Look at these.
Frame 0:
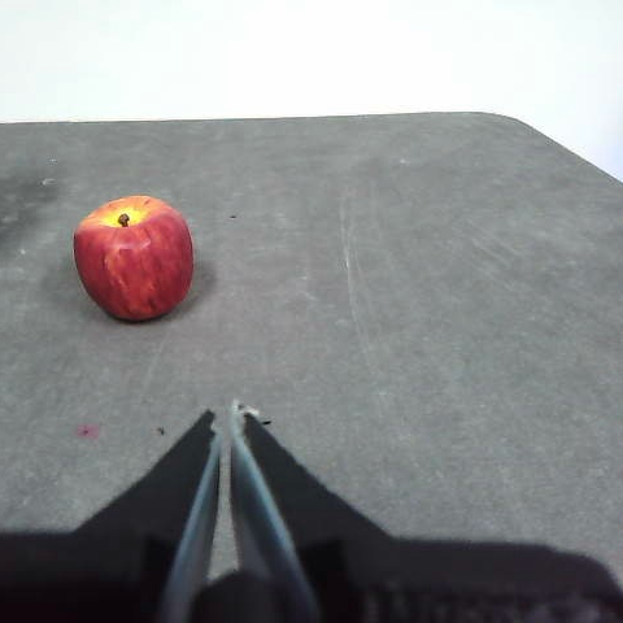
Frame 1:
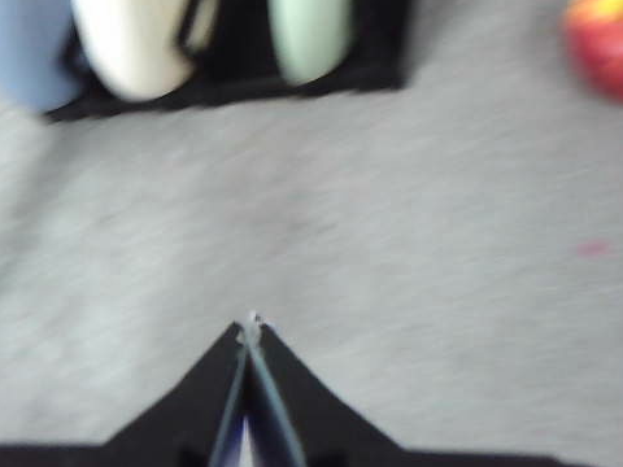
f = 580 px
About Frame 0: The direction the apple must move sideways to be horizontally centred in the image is right.
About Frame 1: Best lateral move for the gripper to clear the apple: left.
